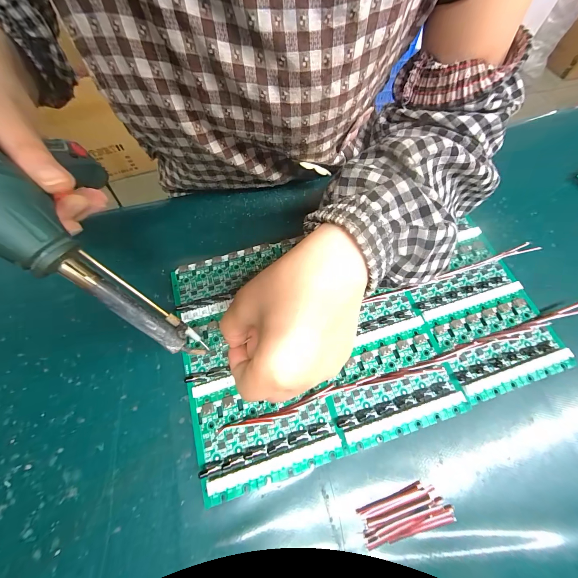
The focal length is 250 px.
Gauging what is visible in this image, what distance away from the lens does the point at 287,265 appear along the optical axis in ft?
0.481

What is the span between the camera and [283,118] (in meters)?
0.175

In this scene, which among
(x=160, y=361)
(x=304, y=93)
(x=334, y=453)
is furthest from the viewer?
(x=160, y=361)

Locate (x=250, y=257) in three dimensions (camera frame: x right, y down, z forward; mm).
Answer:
(-38, -31, 249)

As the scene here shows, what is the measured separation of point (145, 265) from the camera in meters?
0.250

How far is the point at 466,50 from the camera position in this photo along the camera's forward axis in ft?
0.618

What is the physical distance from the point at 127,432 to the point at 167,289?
0.387 ft

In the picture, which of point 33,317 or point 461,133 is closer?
point 461,133

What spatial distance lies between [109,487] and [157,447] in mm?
37

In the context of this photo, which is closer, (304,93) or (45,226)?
(45,226)

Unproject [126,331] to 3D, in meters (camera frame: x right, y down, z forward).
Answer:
(-0.143, 0.038, 0.222)

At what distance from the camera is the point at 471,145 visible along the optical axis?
7.86 inches

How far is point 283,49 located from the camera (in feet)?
0.474

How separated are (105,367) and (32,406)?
56 mm

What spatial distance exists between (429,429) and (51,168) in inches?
11.67

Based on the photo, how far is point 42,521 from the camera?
0.170m

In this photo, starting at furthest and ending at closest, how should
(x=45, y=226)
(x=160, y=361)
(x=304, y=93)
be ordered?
(x=160, y=361), (x=304, y=93), (x=45, y=226)

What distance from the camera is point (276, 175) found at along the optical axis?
0.250 meters

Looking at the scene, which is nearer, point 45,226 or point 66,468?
point 45,226

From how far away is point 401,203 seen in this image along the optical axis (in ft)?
0.513

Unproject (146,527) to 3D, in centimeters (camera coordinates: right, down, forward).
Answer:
(-9.6, 16.1, 17.1)

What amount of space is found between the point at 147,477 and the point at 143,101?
0.861ft

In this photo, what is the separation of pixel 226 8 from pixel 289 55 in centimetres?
3.8
